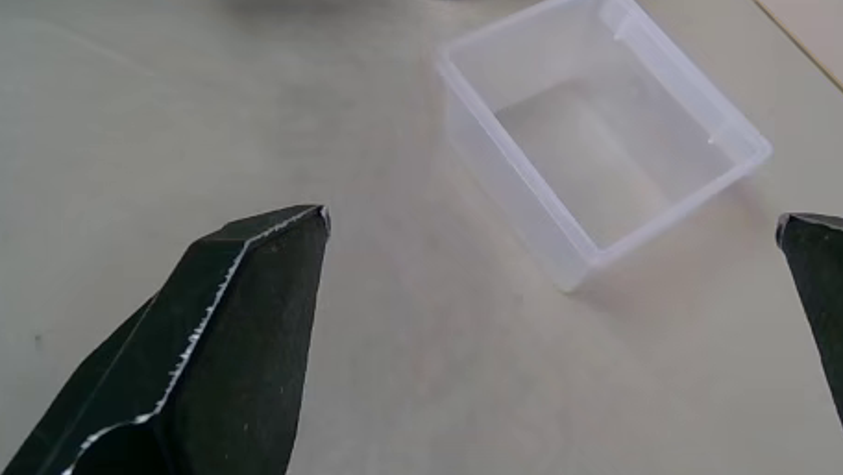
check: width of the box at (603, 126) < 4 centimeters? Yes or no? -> no
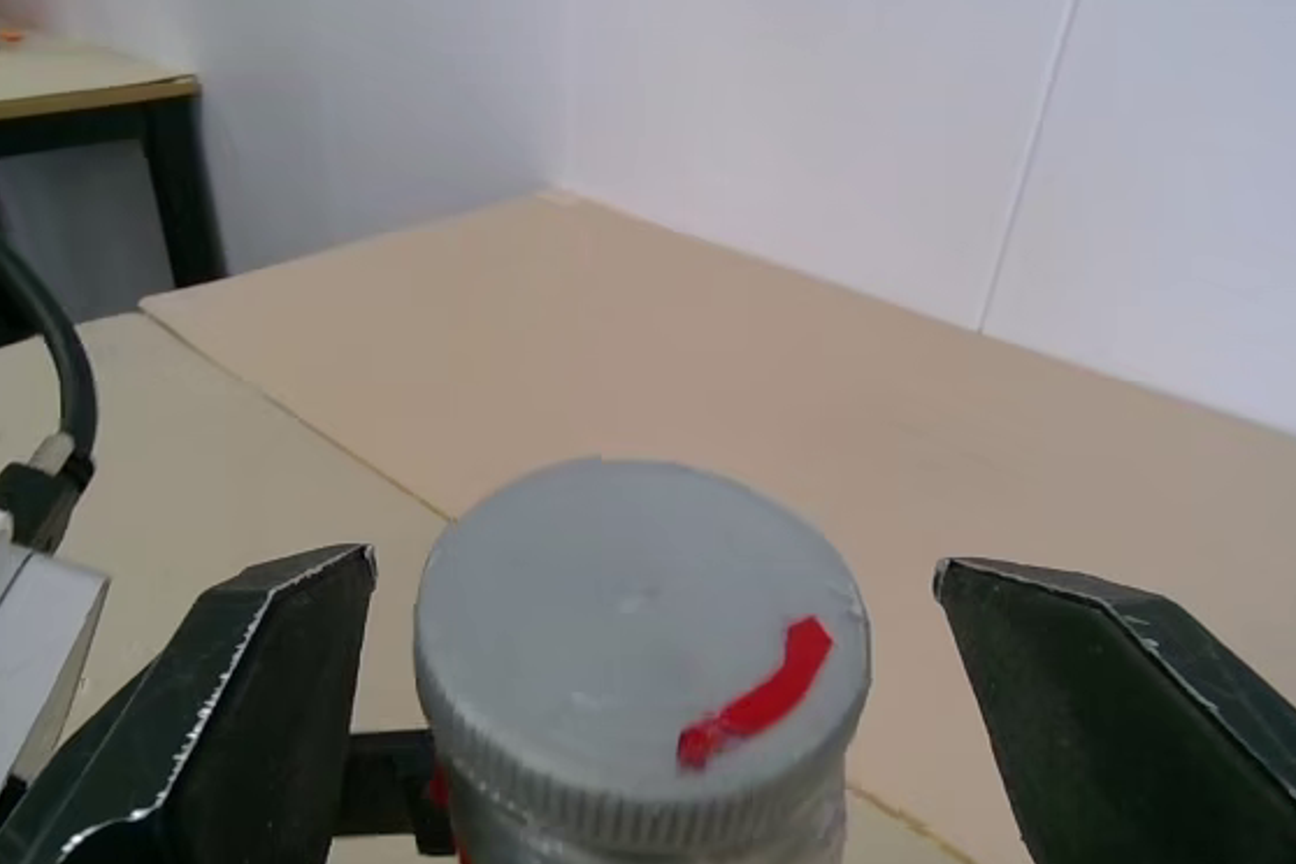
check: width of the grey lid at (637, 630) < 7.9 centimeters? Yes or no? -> yes
